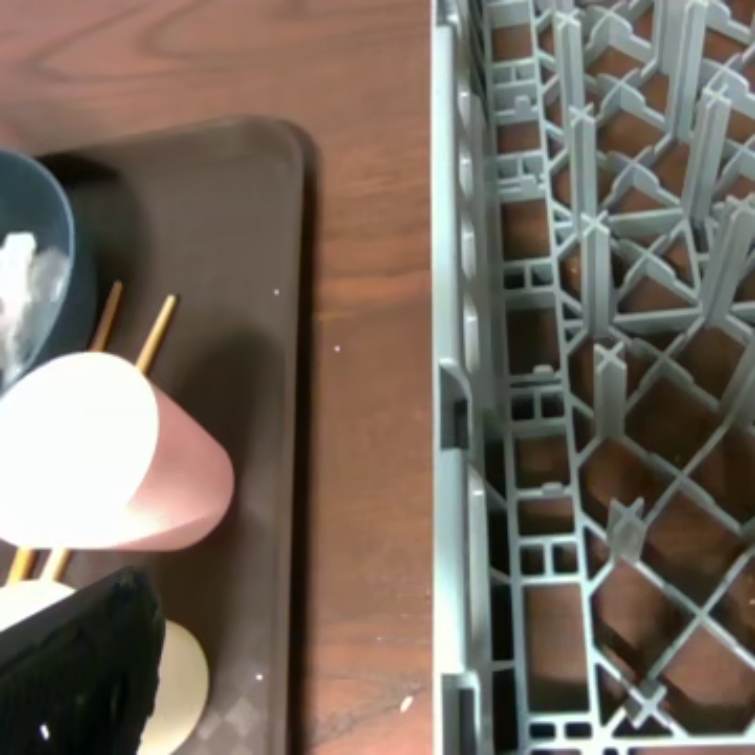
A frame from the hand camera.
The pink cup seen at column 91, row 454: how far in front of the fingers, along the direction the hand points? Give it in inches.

5.7 in along the approach axis.

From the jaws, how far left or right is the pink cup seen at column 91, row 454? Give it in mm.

Close to 147 mm left.

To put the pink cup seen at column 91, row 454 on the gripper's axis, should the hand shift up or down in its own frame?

Go down.

